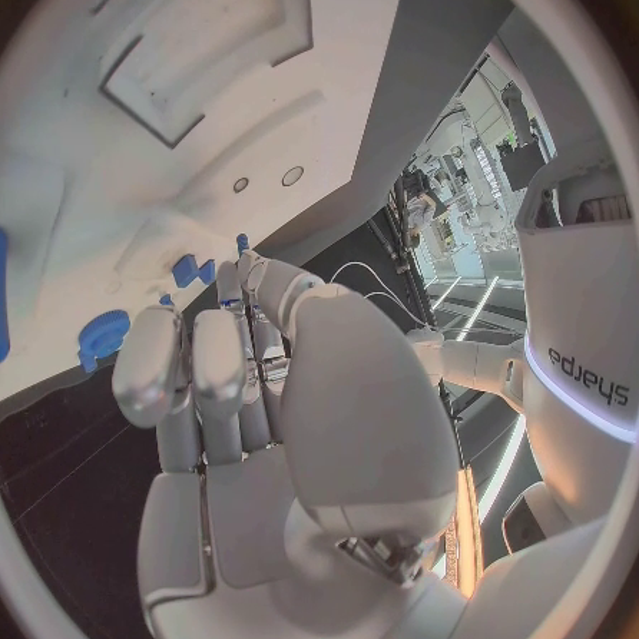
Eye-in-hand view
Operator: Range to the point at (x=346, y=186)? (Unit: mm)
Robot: approx. 274 mm
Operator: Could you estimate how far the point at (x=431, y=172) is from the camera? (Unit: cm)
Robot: approx. 243.1 cm
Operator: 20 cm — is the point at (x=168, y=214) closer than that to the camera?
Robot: yes
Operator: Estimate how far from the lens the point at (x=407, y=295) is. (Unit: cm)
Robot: approx. 71.6 cm
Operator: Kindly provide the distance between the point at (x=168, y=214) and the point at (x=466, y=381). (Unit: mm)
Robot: approx. 570 mm
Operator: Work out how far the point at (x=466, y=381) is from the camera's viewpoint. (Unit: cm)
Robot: approx. 38.8 cm
